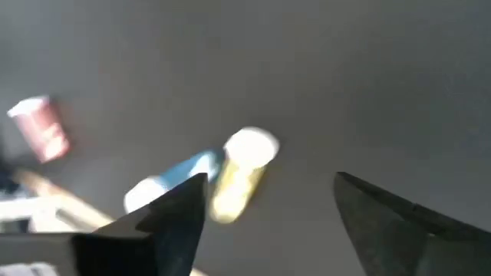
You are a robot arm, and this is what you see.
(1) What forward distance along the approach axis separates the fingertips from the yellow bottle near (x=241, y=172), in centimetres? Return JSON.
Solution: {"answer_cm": 4}
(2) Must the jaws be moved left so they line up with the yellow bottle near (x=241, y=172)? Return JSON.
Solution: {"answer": true}
